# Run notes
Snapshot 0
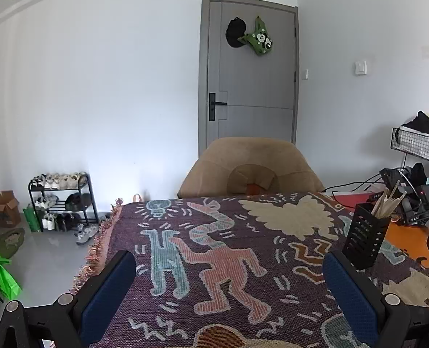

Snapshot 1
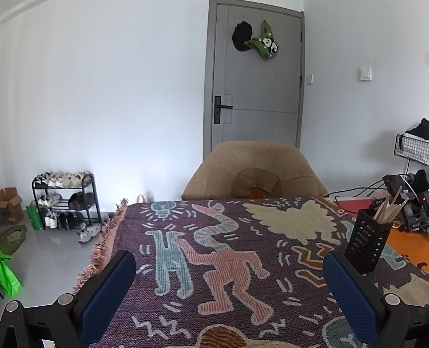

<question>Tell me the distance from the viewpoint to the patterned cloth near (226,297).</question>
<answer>0.33 m</answer>
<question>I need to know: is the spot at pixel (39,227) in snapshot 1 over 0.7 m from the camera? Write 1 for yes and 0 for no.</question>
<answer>1</answer>
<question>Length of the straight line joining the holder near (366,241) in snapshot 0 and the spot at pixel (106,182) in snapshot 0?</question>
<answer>1.99 m</answer>
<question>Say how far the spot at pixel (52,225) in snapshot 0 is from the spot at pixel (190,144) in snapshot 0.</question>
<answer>1.51 m</answer>
